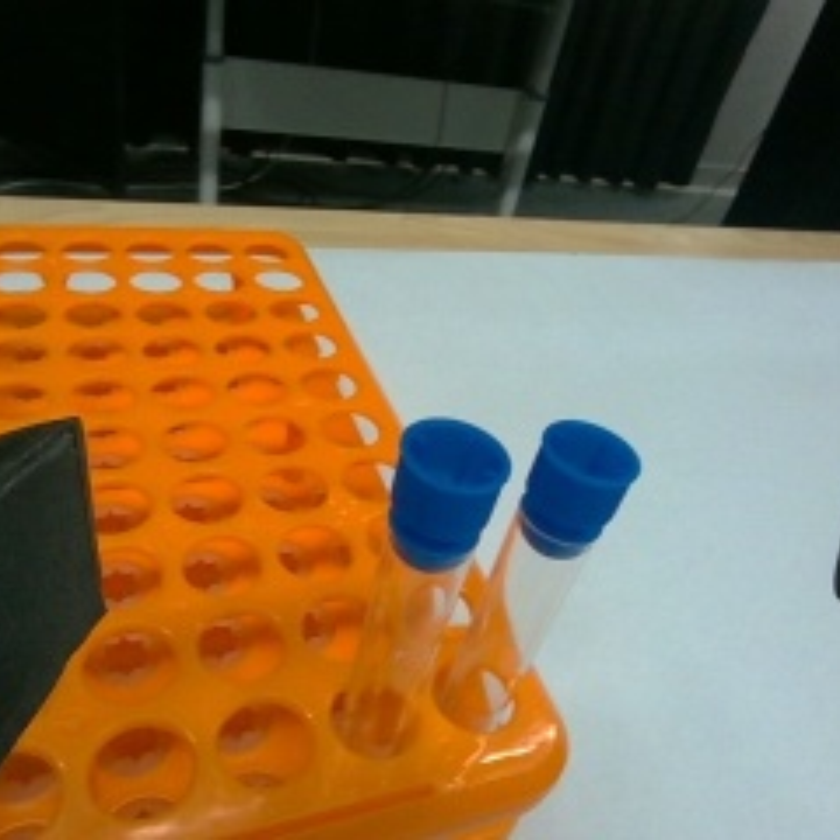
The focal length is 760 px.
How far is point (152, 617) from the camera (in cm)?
16.2
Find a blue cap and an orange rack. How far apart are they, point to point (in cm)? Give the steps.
Blue cap: pixel (453, 460), depth ≈ 11.3 cm
Orange rack: pixel (166, 334), depth ≈ 24.6 cm
Offset across the image ≈ 8.9 cm
Depth offset = 24.6 − 11.3 = 13.3 cm
Total distance = √(offset across the image² + depth offset²) = √(8.9² + 13.3²) = 16.0 cm
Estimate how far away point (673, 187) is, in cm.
262.7
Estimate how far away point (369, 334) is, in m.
0.362
